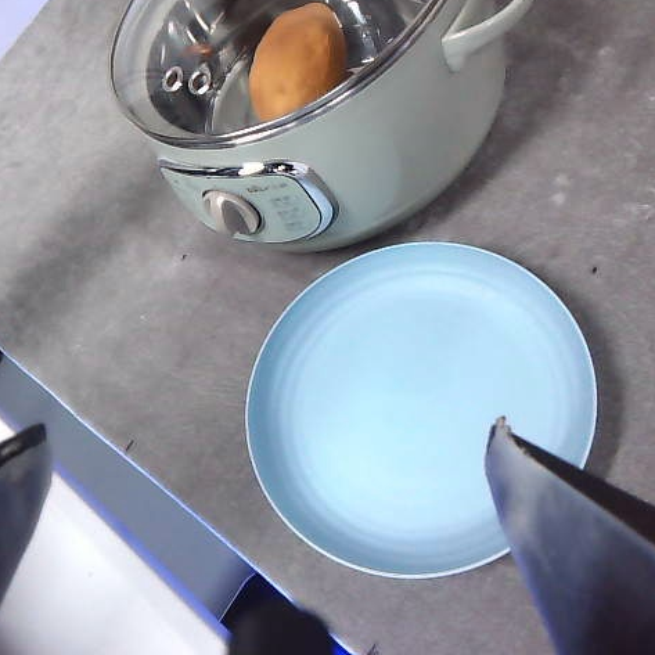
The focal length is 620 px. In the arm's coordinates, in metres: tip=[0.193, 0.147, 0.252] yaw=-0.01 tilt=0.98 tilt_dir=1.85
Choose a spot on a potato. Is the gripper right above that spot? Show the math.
Potato: pixel (298, 57)
Where the gripper would land: (448, 601)
Offset right in the picture ~ -0.035 m
Offset up in the picture ~ 0.309 m
Picture right, in the arm's axes = (cos(yaw), sin(yaw)) = (cos(-0.01), sin(-0.01)) = (1.000, -0.010)
Picture up, in the arm's axes = (-sin(yaw), cos(yaw)) = (0.010, 1.000)
Move = offset right * picture right + offset up * picture up = -0.035 * (1.000, -0.010) + 0.309 * (0.010, 1.000) = (-0.032, 0.309) m
Goal = tip + move = (0.193, 0.147) + (-0.032, 0.309) = (0.161, 0.456) m
Distance to move = sqrt((-0.032)**2 + 0.309**2) = 0.311 m
Lined up (within 0.02 m)? 0.311 >= 0.02, so no
